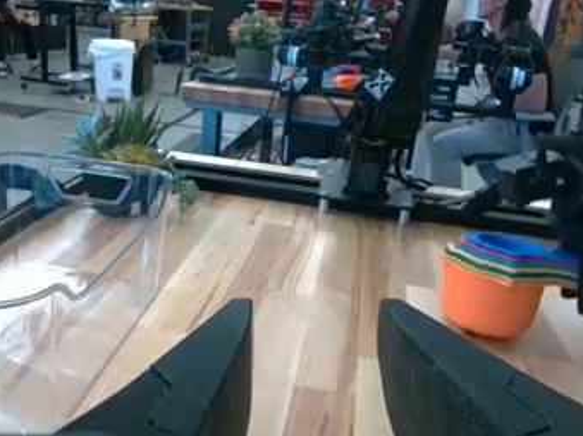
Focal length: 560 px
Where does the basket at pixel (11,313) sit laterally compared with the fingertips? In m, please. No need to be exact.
Laterally, the basket at pixel (11,313) lies away from the gripper tips by 0.14 metres left.
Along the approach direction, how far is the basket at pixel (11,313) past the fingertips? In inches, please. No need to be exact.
Along the tool axis, the basket at pixel (11,313) sits beyond the tool tip by 6 inches.
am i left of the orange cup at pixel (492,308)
yes
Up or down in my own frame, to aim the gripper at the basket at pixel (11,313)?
In the gripper's frame, pointing straight at the basket at pixel (11,313) requires the gripper to move down.
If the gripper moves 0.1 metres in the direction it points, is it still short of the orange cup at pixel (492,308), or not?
yes
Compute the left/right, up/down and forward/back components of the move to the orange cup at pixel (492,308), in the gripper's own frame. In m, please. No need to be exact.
The TCP reaches the orange cup at pixel (492,308) after a tool-frame translation of 0.17 metres right, 0.16 metres down and 0.32 metres forward.
